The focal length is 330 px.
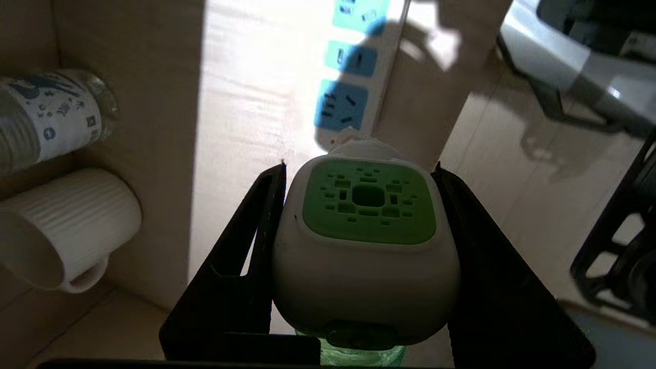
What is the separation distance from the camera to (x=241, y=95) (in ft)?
0.926

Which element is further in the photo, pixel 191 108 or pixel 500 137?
pixel 500 137

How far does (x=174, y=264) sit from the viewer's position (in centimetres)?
40.7

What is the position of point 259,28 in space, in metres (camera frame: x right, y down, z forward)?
(-0.053, -0.122, 0.252)

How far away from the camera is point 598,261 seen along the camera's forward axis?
0.385 m

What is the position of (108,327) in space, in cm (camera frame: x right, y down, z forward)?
(-26.8, 16.8, 39.9)

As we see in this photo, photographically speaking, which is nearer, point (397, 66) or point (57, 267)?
point (397, 66)

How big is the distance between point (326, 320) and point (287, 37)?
22.7cm

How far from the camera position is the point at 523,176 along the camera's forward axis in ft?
3.559

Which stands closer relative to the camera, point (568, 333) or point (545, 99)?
point (568, 333)

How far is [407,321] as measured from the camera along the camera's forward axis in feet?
0.256

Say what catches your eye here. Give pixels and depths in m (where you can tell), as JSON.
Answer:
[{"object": "white ribbed cup", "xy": [62, 230], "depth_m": 0.295}, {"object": "white power strip", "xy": [353, 61], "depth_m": 0.215}, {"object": "green bottle", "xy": [359, 355]}]

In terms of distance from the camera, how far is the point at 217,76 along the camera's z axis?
281 millimetres

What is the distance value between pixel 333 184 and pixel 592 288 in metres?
0.445

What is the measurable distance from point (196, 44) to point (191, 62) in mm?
16

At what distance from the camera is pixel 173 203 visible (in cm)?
36.3

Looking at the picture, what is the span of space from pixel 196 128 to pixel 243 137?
50mm

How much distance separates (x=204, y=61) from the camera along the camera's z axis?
0.279 m
